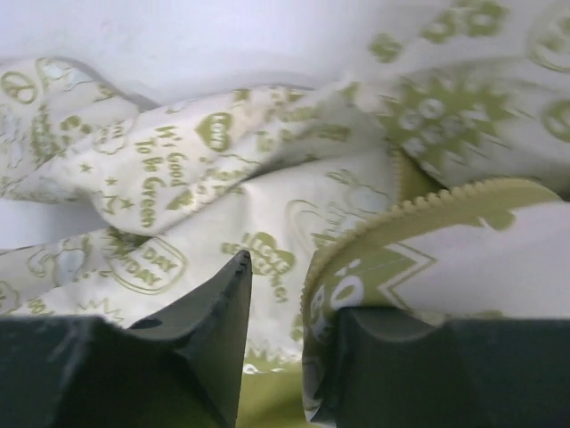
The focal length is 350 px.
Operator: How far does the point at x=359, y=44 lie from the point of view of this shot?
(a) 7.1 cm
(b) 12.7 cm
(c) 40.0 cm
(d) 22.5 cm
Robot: (d)
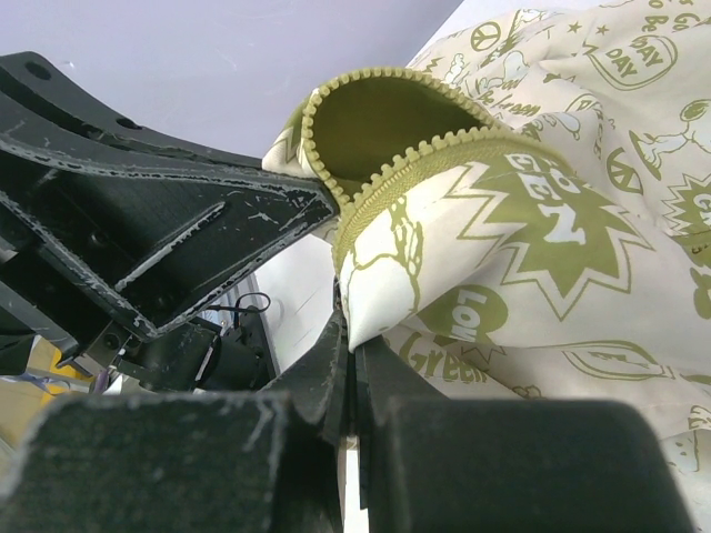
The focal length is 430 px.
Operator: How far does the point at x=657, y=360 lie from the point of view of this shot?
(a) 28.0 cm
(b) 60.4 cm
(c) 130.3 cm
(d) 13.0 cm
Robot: (d)
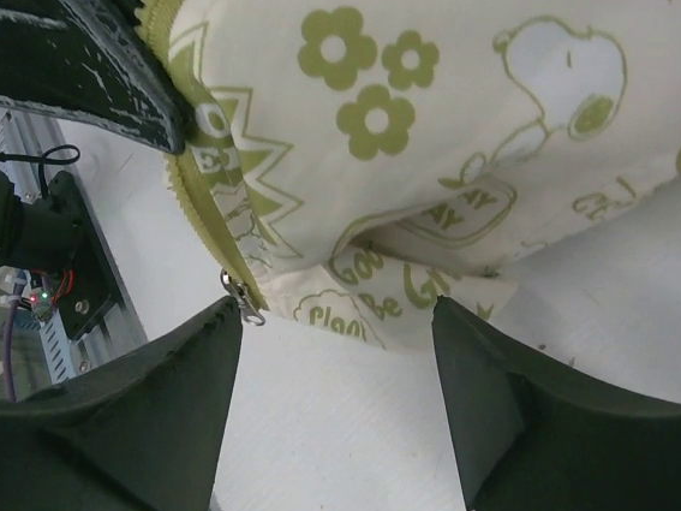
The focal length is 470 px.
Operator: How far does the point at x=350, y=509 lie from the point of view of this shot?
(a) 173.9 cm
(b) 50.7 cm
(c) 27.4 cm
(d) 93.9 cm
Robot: (c)
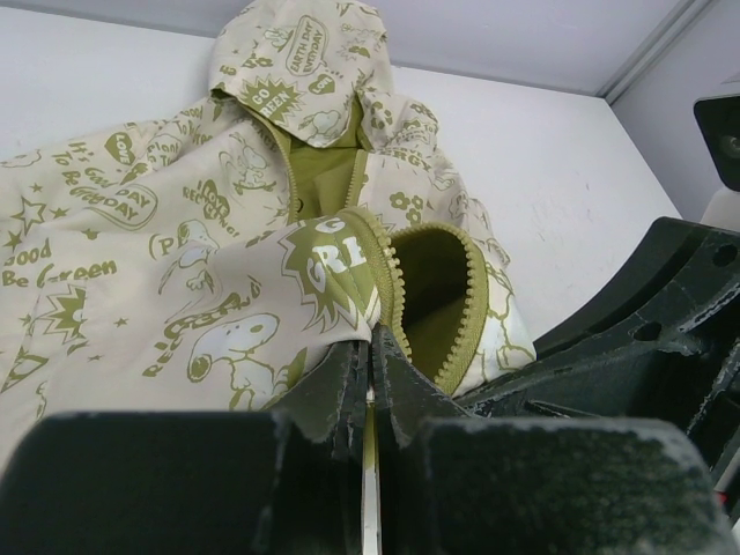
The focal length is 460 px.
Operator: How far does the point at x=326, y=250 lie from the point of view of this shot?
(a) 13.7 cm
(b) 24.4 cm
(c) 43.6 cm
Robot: (a)
